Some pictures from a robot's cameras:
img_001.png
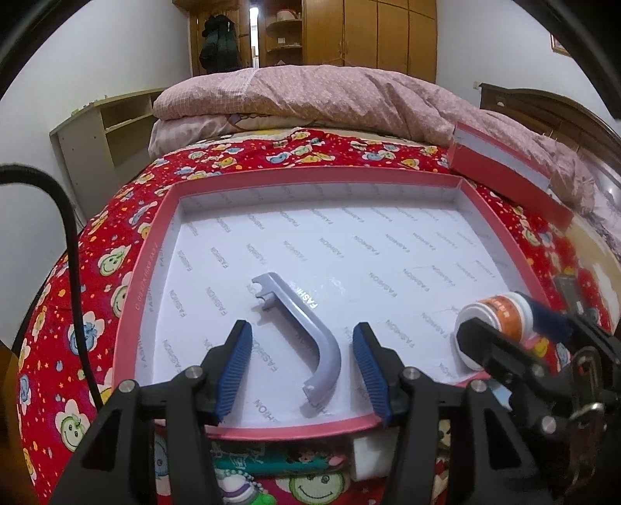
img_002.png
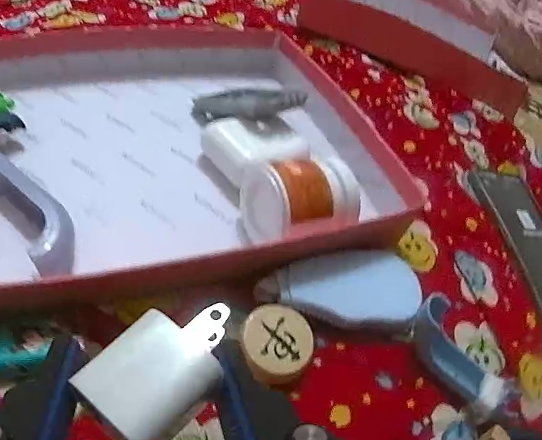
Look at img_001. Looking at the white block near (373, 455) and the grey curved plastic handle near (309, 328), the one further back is the grey curved plastic handle.
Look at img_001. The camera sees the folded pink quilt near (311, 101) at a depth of 51.2 centimeters.
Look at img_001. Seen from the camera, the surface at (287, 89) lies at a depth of 52.2 centimeters.
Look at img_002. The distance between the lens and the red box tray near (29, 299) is 13.1 centimeters.
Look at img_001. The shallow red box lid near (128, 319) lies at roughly 9.8 centimeters from the camera.
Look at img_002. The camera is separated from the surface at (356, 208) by 19.9 centimeters.
